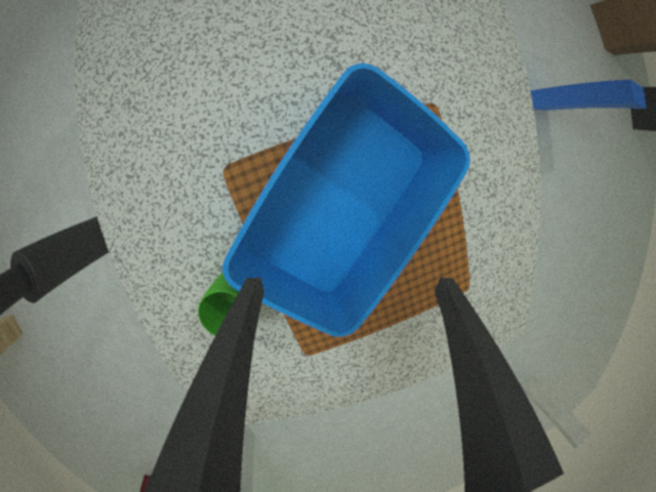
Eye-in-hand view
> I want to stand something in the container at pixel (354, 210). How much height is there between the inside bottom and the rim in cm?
8
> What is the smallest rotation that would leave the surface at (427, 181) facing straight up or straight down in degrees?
90
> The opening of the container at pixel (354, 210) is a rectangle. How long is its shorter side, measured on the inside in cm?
12
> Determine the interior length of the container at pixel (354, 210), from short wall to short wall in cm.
20
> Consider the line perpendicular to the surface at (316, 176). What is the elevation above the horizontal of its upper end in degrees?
90
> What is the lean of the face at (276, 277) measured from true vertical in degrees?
0
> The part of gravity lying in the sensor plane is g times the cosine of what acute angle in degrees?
71
